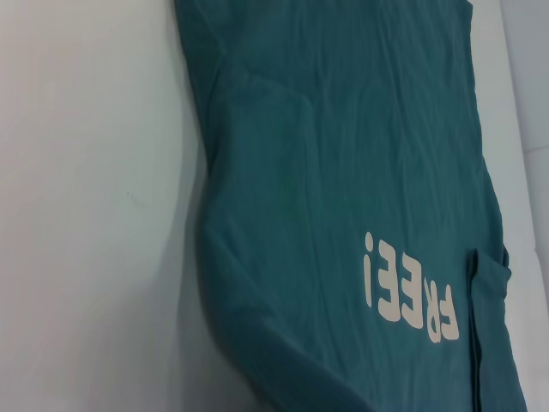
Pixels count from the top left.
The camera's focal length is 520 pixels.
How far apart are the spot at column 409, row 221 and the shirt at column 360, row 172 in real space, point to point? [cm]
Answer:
My estimate is 8.3 centimetres.
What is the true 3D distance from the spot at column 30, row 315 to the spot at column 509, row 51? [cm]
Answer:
Looks like 107.2 centimetres.
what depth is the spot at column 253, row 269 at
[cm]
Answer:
Its depth is about 23.3 centimetres.
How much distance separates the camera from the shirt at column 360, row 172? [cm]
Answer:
35.8 centimetres, roughly.
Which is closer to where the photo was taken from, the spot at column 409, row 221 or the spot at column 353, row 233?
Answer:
The spot at column 353, row 233 is closer.
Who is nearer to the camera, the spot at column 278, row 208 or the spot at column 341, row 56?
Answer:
The spot at column 278, row 208 is closer.
